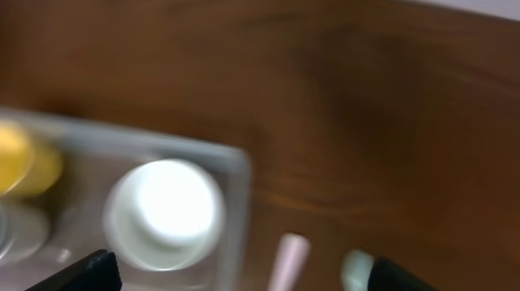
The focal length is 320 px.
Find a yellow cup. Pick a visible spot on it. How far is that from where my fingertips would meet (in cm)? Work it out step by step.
Where the fingertips would meet: pixel (238, 280), depth ≈ 9.5 cm
Yellow cup: pixel (8, 164), depth ≈ 34.5 cm
Forward = object depth - fingertip depth = 34.5 - 9.5 = 25.0 cm
Right of the fingertips ≈ -25.0 cm
Down from the fingertips ≈ -3.3 cm
Distance = sqrt(forward^2 + right^2 + down^2) = sqrt(25.0^2 + (-25.0)^2 + (-3.3)^2) = 35.5 cm
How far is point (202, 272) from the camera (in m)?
0.402
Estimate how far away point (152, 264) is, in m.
0.356
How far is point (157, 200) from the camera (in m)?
0.369
